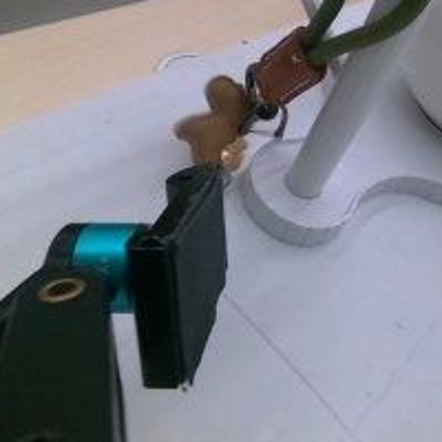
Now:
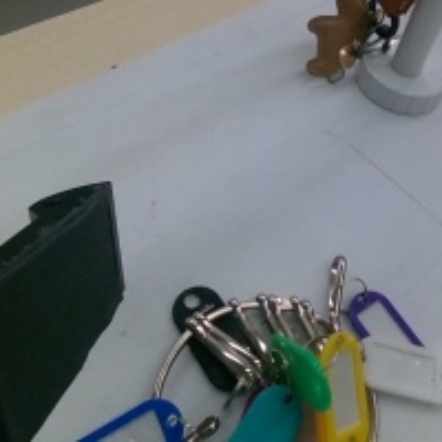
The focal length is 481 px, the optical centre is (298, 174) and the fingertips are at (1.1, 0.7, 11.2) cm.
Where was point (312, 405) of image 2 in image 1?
out of view
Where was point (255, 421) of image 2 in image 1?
out of view
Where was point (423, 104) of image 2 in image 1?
[321, 235]
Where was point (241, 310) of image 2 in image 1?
out of view
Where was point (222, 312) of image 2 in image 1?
out of view
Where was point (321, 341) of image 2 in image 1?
out of view
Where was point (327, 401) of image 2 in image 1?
out of view
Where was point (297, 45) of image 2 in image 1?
[168, 143]
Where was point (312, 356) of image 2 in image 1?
out of view
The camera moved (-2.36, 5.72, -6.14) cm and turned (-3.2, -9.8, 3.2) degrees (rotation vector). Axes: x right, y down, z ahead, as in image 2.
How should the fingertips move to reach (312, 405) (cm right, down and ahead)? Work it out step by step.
In image 1: out of view, so can't triangulate
Depth ≈ 16.7 cm
Right of the camera = (x − centre x) × depth ÷ focal length = (312 − 298) × 16.7 ÷ 481 = 0.5 cm
Down from the camera = (y − centre y) × depth ÷ focal length = (405 − 174) × 16.7 ÷ 481 = 8.0 cm
From the fingertips = (right, down, depth) − fingertips = (0.5, 8.0, 16.7) − (1.1, 0.7, 11.2) = (-0.6, 7.3, 5.5) cm
Is that point where the fingertips would close? no
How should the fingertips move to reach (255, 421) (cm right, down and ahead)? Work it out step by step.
In image 1: out of view, so can't triangulate
Depth ≈ 16.8 cm
Right of the camera = (x − centre x) × depth ÷ focal length = (255 − 298) × 16.8 ÷ 481 = -1.5 cm
Down from the camera = (y − centre y) × depth ÷ focal length = (421 − 174) × 16.8 ÷ 481 = 8.6 cm
From the fingertips = (right, down, depth) − fingertips = (-1.5, 8.6, 16.8) − (1.1, 0.7, 11.2) = (-2.6, 7.9, 5.6) cm
Is that point where the fingertips would close? no
